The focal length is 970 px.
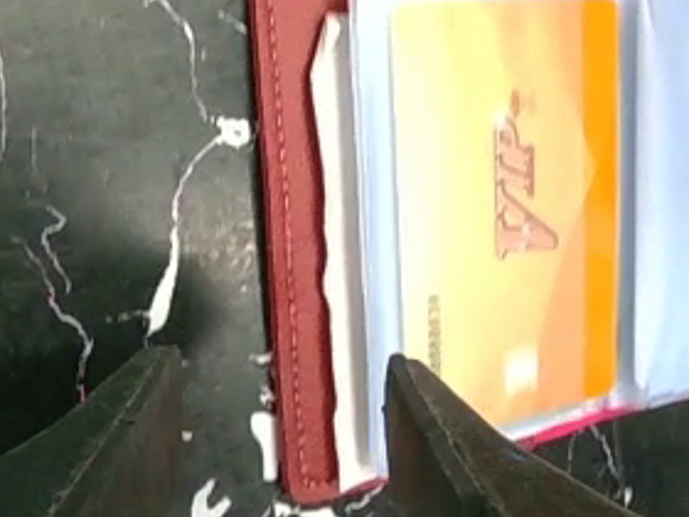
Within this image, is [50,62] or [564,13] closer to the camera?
[50,62]

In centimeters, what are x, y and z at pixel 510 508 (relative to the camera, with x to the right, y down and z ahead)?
(1.5, 2.2, 8.7)

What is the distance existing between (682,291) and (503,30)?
7.5 cm

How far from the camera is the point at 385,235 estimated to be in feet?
0.596

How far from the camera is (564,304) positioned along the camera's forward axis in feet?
0.671

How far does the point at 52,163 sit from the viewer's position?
0.525ft

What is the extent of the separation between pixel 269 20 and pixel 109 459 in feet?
0.322

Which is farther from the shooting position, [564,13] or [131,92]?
[564,13]

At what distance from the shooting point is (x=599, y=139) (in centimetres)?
20.2

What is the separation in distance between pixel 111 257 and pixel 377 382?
0.056 metres

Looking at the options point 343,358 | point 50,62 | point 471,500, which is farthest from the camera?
point 343,358

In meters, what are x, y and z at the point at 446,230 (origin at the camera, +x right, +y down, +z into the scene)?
(0.019, -0.005, 0.187)

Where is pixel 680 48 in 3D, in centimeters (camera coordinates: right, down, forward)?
(7.1, -4.5, 20.8)

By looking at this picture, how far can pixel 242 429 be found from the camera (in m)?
0.185

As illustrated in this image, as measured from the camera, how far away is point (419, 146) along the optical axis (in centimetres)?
18.2

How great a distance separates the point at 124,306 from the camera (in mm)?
170

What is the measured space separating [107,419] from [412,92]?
0.095 meters

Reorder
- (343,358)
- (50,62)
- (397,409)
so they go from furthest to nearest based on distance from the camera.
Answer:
(343,358) → (50,62) → (397,409)

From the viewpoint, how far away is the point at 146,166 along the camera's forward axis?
0.551 feet

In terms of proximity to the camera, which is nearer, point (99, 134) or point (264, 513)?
point (99, 134)

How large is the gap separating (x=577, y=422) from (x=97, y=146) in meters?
0.123

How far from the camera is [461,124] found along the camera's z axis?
0.609ft

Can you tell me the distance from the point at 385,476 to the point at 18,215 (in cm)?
8.7
